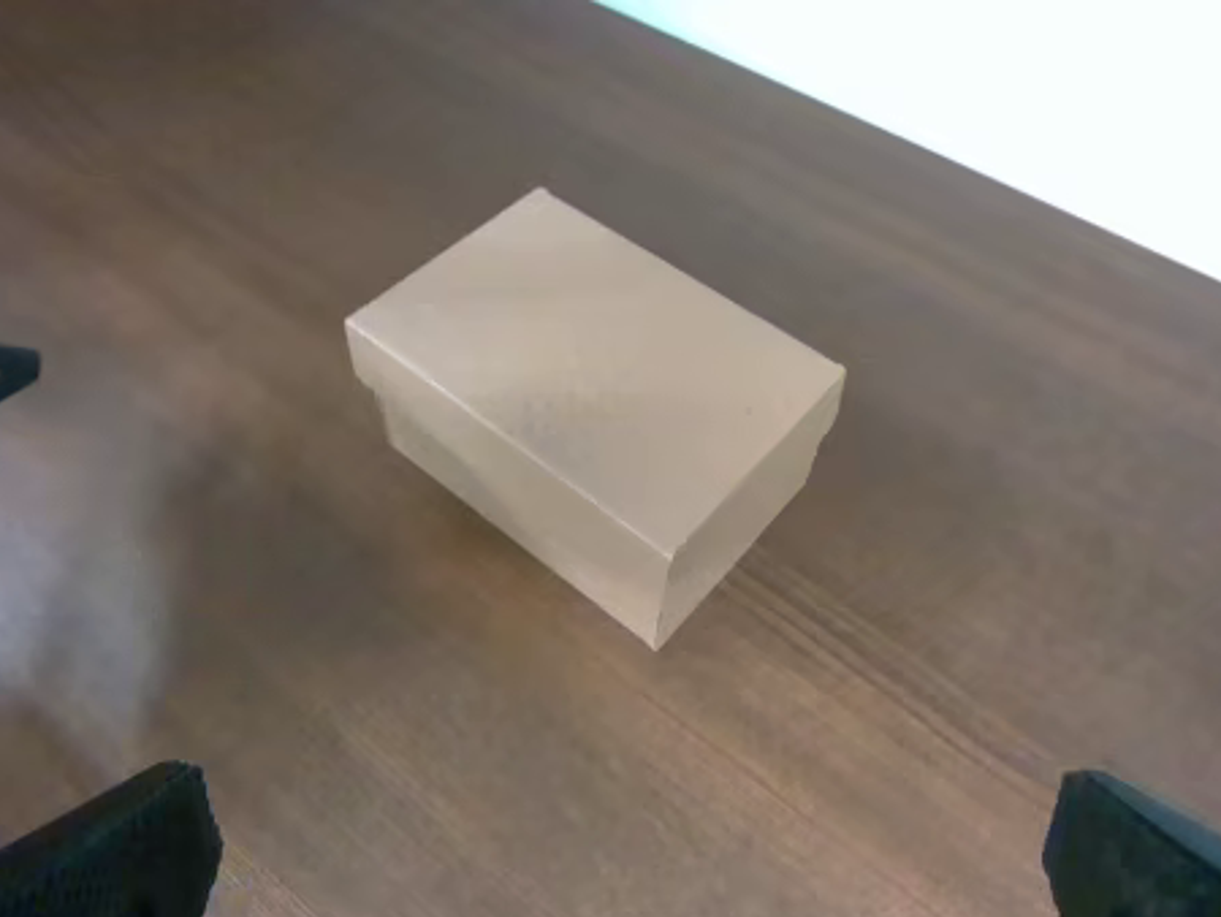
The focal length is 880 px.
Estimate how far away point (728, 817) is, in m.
0.397
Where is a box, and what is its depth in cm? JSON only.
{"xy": [617, 411], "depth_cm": 39.1}
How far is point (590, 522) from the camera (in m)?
0.383
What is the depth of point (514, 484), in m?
0.412
